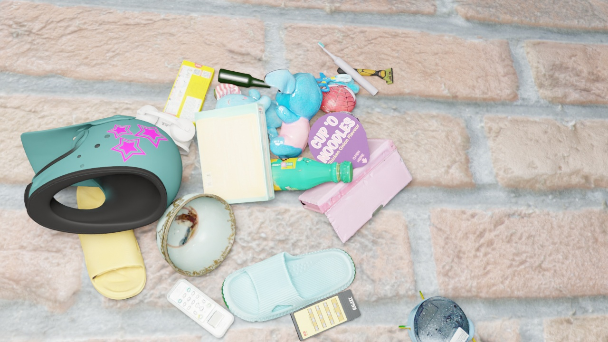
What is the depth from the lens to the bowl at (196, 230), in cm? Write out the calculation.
Edges: (195, 193), (195, 276)
Real size across the line of sight ≈ 15.9 cm
Size in the image = 276 − 193 = 83 px
Focal length ≈ 440 px
Distance = focal length × real size / size in the image = 440 × 15.9 / 83 = 84.3 cm
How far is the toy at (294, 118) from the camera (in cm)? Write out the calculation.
Edges: (286, 69), (293, 157)
Real size across the line of sight ≈ 18.5 cm
Size in the image = √((293 − 286)² + (157 − 69)²) = 88 px
Distance = focal length × real size / size in the image = 440 × 18.5 / 88 = 92.5 cm
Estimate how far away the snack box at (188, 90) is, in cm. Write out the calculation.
Edges: (199, 64), (179, 117)
Real size across the line of sight ≈ 12.9 cm
Size in the image = √((199 − 179)² + (117 − 64)²) = 57 px
Distance = focal length × real size / size in the image = 440 × 12.9 / 57 = 99.6 cm
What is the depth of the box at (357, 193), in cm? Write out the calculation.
Edges: (309, 209), (391, 140)
Real size across the line of sight ≈ 23.6 cm
Size in the image = √((391 − 309)² + (209 − 140)²) = 107 px
Distance = focal length × real size / size in the image = 440 × 23.6 / 107 = 97.0 cm
